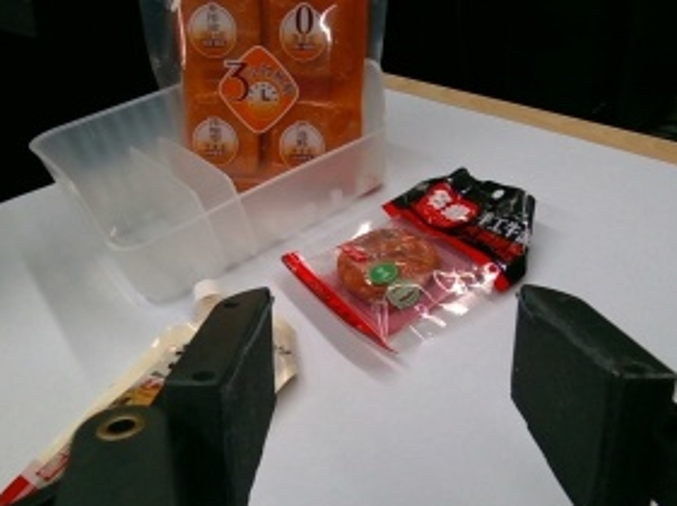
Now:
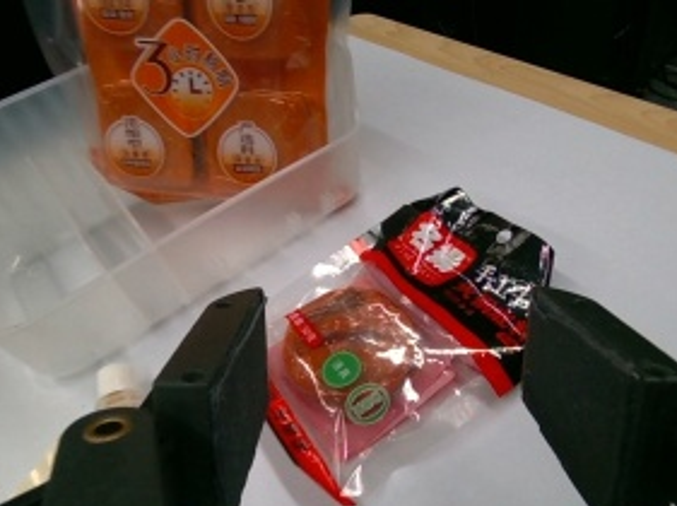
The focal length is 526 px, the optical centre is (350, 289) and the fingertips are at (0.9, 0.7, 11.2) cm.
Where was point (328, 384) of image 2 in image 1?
[373, 281]
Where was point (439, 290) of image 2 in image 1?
[452, 230]
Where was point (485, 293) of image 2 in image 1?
[486, 230]
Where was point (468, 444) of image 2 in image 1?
[480, 322]
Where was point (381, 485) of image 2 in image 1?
[416, 346]
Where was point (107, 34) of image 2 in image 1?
[204, 58]
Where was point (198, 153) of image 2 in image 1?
[264, 145]
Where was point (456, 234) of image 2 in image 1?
[463, 197]
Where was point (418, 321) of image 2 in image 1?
[437, 247]
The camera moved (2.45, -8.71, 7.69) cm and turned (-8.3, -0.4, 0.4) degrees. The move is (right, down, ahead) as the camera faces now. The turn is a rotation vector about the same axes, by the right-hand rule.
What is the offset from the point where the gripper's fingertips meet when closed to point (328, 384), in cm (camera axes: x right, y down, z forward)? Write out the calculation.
Match in image 1: (373, 281)
Lens distortion: small
Without the rotation = (373, 281) rotated by (8.3, 0.4, -0.4) degrees = (377, 204)
Disparity in y = 204 - 384 = -180 px
Pixels from centre = 204 - 289 = -85 px
Depth = (focal length * move down - pixels from centre * move ahead) / disparity = (526 * (-8.71) - (-85) * 7.69) / (-180) = (-4581.46 - (-653.65)) / (-180) = -3927.81 / (-180) = 21.8 cm
Right of the camera = (x - centre x) * depth / focal length = (328 - 350) * 21.8 / 526 = -0.9 cm
Down from the camera = (y - centre y) * depth / focal length = (384 - 289) * 21.8 / 526 = 3.9 cm
From the fingertips = (right, down, depth) - fingertips = (-0.9, 3.9, 21.8) - (0.9, 0.7, 11.2) = (-1.8, 3.2, 10.6) cm
Between the fingers? no
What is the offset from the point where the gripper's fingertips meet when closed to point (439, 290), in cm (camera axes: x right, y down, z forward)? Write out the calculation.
Match in image 1: (452, 230)
Lens distortion: small
Without the rotation = (452, 230) rotated by (8.3, 0.4, -0.4) degrees = (458, 150)
Disparity in y = 150 - 290 = -140 px
Pixels from centre = 150 - 289 = -139 px
Depth = (focal length * move down - pixels from centre * move ahead) / disparity = (526 * (-8.71) - (-139) * 7.69) / (-140) = (-4581.46 - (-1068.91)) / (-140) = -3512.55 / (-140) = 25.1 cm
Right of the camera = (x - centre x) * depth / focal length = (439 - 350) * 25.1 / 526 = 4.2 cm
Down from the camera = (y - centre y) * depth / focal length = (290 - 289) * 25.1 / 526 = 0.0 cm
From the fingertips = (right, down, depth) - fingertips = (4.2, 0.0, 25.1) - (0.9, 0.7, 11.2) = (3.3, -0.7, 13.9) cm
Between the fingers? no
